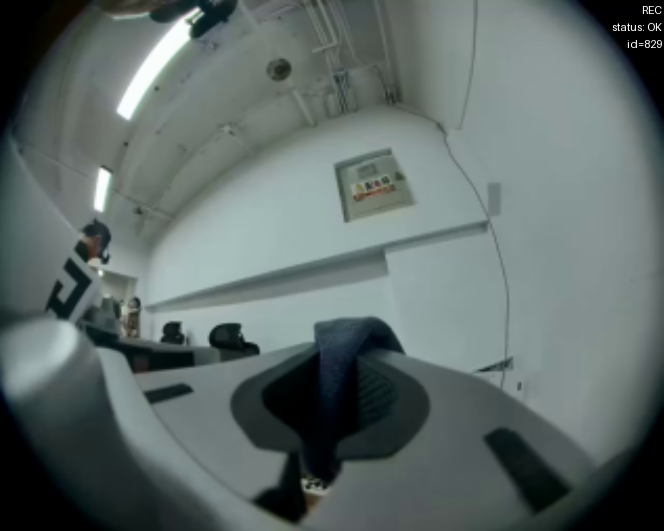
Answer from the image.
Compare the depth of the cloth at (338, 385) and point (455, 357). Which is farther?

Point (455, 357)

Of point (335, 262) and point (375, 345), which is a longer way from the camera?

Point (335, 262)

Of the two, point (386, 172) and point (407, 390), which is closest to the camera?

Point (407, 390)

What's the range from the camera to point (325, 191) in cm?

106.7 cm

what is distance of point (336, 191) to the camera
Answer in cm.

103.4 cm

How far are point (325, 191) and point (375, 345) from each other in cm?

113.8 cm

